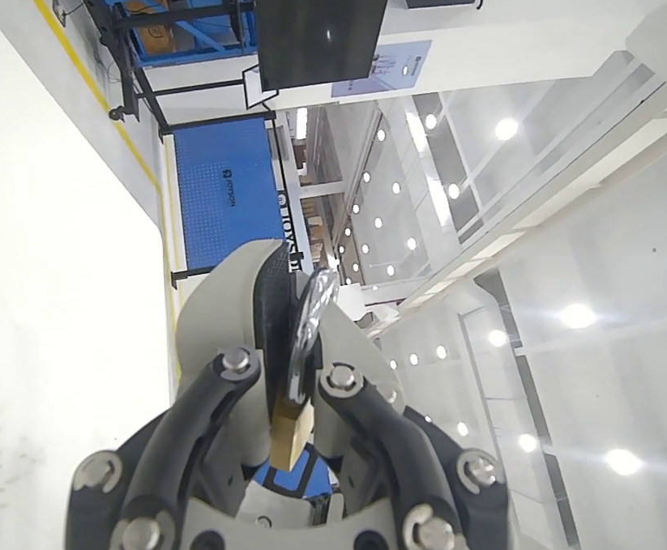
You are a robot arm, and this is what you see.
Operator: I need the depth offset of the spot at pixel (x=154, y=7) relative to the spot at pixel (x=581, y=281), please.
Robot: -4.06 metres
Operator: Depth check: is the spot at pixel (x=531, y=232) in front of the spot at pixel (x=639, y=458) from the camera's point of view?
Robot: nope
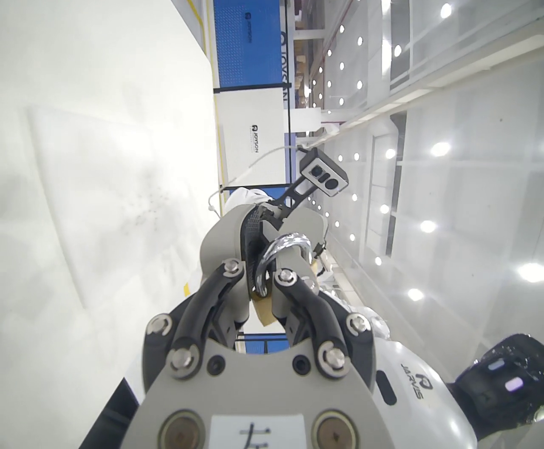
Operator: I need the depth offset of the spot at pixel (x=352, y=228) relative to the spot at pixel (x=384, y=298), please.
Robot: 1.33 metres
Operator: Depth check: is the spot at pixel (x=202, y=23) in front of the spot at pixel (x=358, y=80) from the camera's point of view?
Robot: yep
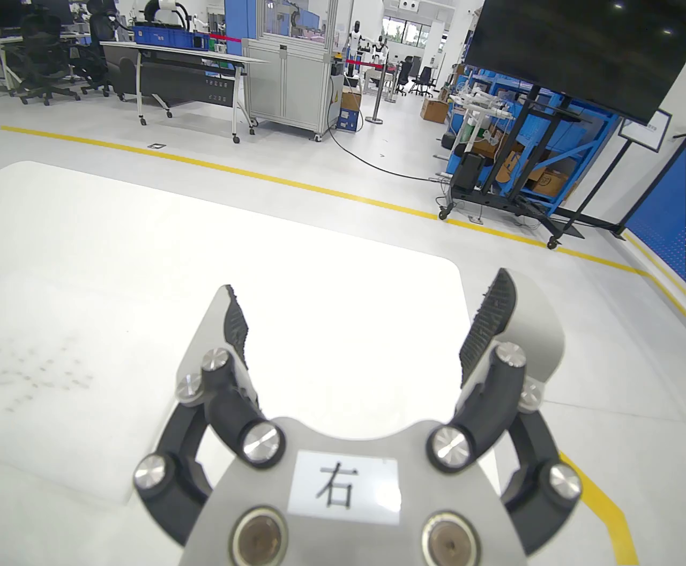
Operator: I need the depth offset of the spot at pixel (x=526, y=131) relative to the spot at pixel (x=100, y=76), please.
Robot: -0.90 metres
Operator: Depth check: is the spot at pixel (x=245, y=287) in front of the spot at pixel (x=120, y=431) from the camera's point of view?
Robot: nope
